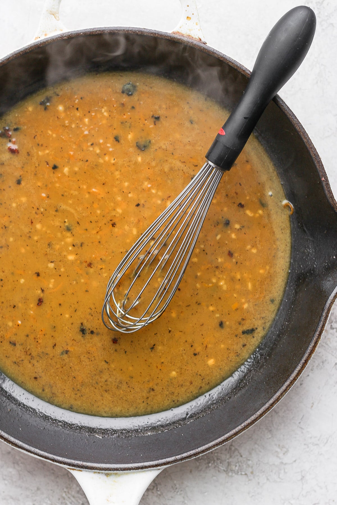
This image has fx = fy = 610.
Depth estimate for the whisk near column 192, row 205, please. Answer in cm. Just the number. 39.4
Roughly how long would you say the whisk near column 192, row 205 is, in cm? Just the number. 23.5
